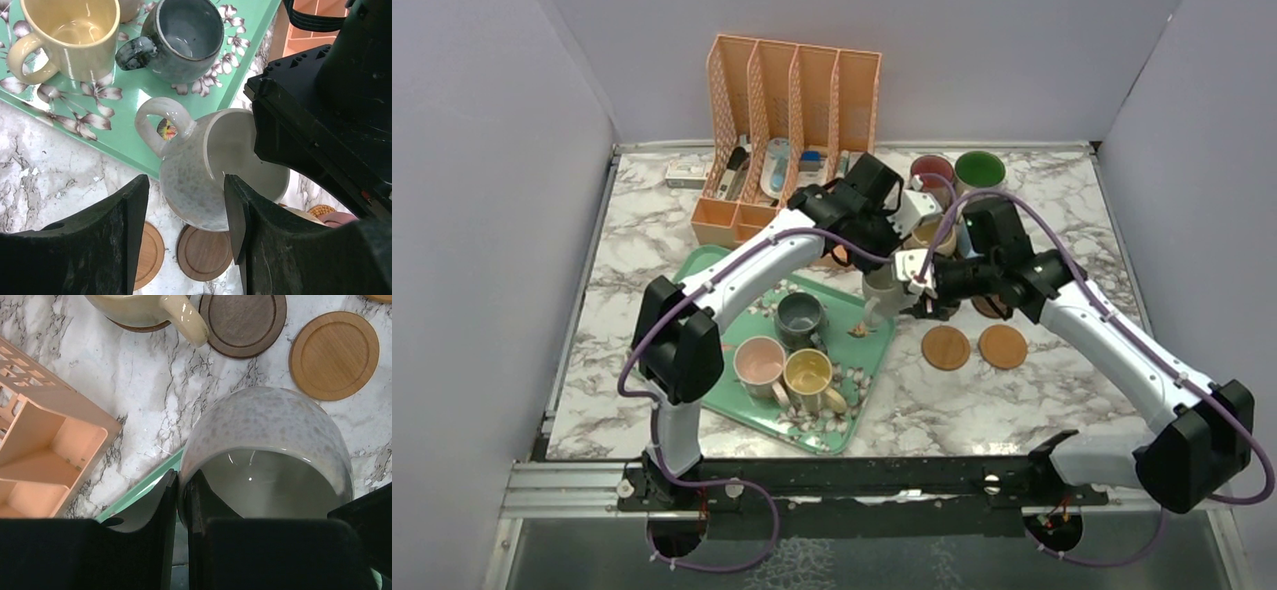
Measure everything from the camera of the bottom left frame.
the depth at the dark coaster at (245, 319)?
about 25.9 centimetres
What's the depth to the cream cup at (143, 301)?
about 18.5 centimetres
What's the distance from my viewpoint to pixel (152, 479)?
about 30.3 centimetres
